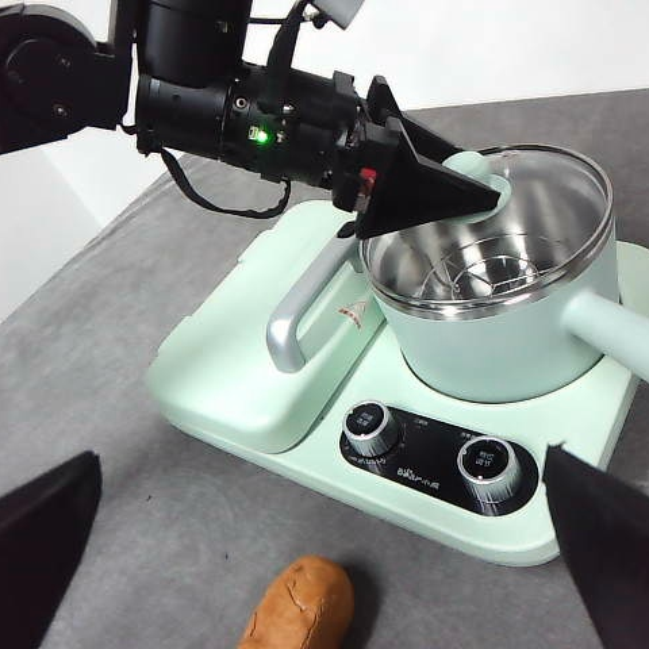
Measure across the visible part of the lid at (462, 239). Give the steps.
Actual size ≈ 15.4 cm
Edge pixels: (368, 272), (611, 187)
Size in the image = √((611 - 368)² + (272 - 187)²) = 257 px
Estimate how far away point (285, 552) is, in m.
0.45
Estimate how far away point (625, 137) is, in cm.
63.6
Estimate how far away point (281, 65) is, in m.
0.31
